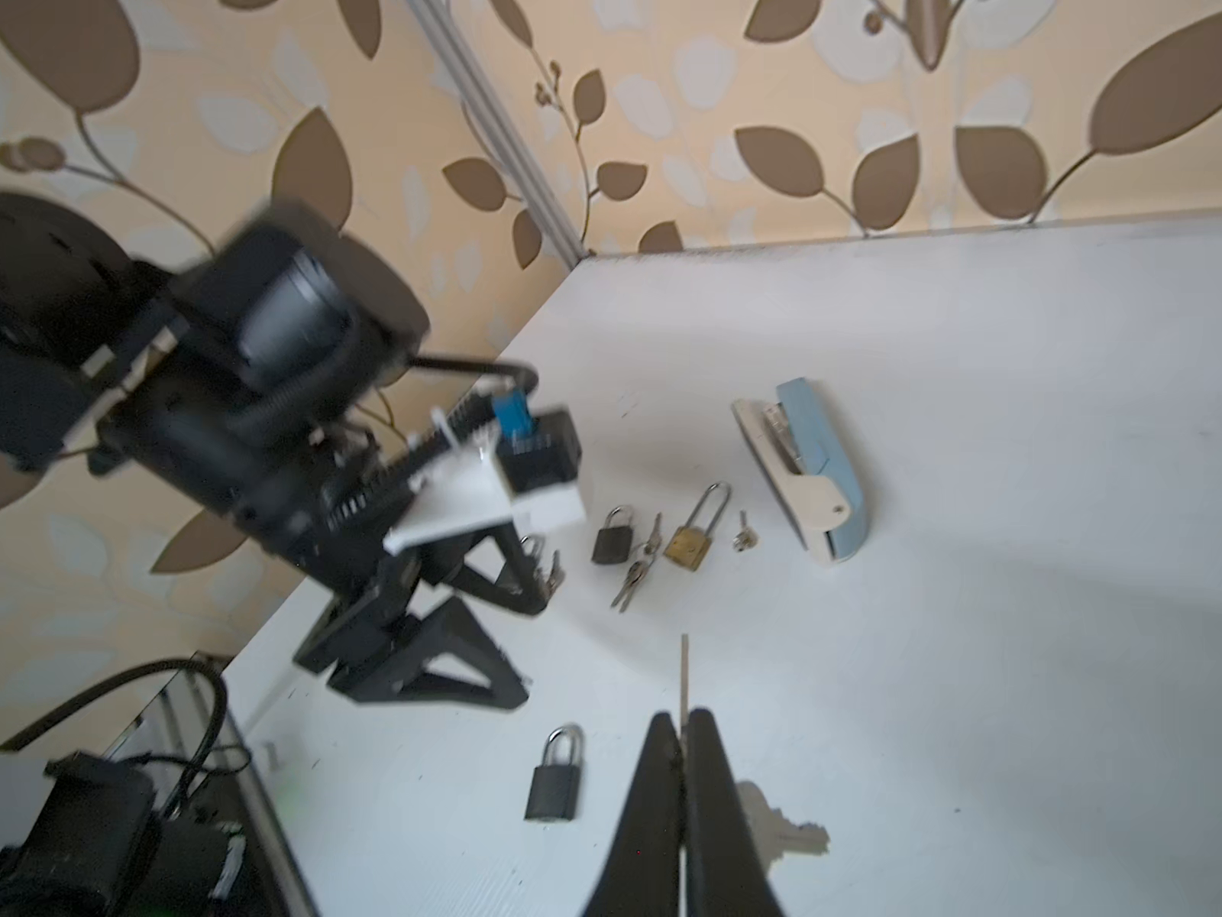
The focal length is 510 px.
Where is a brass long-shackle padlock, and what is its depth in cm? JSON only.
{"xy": [689, 545], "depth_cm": 39.7}
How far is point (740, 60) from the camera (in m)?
0.53
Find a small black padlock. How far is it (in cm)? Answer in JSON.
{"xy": [556, 778], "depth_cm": 32.9}
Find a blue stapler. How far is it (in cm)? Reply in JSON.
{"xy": [796, 447], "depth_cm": 38.6}
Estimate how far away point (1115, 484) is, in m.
0.31
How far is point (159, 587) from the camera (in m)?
0.58
